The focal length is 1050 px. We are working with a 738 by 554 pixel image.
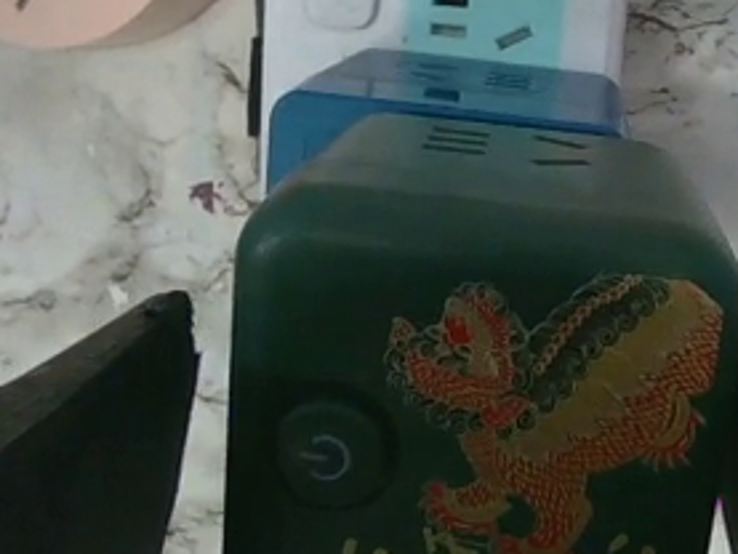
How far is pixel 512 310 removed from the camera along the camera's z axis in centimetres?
10.8

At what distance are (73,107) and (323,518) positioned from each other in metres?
0.220

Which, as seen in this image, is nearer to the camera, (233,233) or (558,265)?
(558,265)

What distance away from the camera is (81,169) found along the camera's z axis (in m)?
0.315

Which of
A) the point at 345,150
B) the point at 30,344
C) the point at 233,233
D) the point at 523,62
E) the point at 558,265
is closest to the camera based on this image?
the point at 558,265

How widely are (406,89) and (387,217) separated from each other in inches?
2.83

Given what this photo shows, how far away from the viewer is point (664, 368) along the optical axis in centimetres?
10.6

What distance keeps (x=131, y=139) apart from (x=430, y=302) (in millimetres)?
213

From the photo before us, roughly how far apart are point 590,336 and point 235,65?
0.197 meters

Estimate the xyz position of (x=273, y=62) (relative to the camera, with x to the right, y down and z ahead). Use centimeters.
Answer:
(-2.1, -4.7, 23.0)

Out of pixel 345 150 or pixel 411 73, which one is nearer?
pixel 345 150

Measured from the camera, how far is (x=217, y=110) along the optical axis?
290 millimetres

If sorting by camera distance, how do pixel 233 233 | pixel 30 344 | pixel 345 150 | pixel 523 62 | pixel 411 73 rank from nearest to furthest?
pixel 345 150 → pixel 411 73 → pixel 523 62 → pixel 233 233 → pixel 30 344

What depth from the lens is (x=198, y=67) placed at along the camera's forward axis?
0.947 feet

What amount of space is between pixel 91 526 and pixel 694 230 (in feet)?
0.231

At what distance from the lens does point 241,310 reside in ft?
0.376

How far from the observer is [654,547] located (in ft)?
0.371

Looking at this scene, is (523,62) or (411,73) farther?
(523,62)

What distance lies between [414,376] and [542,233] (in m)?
0.020

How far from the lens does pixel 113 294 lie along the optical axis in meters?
0.323

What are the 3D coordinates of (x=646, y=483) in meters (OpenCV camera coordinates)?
(0.030, 0.022, 0.110)

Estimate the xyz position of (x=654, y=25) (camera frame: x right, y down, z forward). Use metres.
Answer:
(0.067, -0.059, 0.235)

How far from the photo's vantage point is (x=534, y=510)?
0.373 feet
